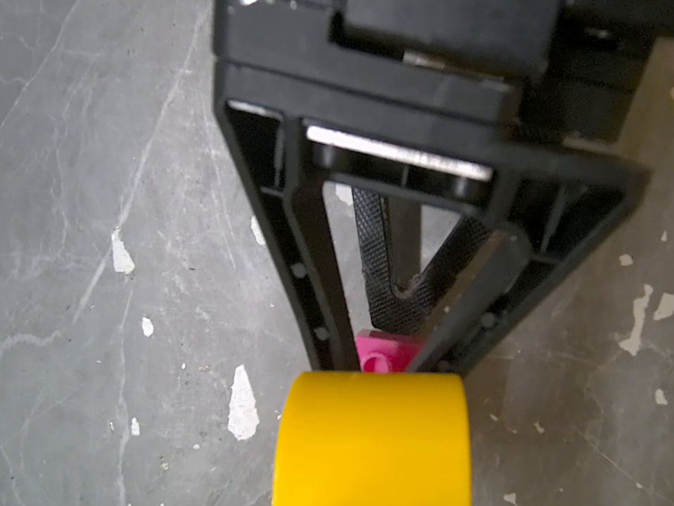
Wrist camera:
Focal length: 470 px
The spot at (284,26) — depth?
=> Depth: 7.3 centimetres.
Tell me how far into the scene the spot at (230,196) sits, measured from the camera.
=> 16.8 centimetres.
Camera distance of the spot at (124,225)?
=> Maybe 17.5 centimetres.
Depth to the spot at (49,358), please.
=> Roughly 18.0 centimetres from the viewpoint.
What's the distance to the spot at (150,174) from the camera position?
=> 17.3 centimetres, roughly.
Guess how far the spot at (239,405) is from the lens.
=> 16.9 centimetres, roughly.
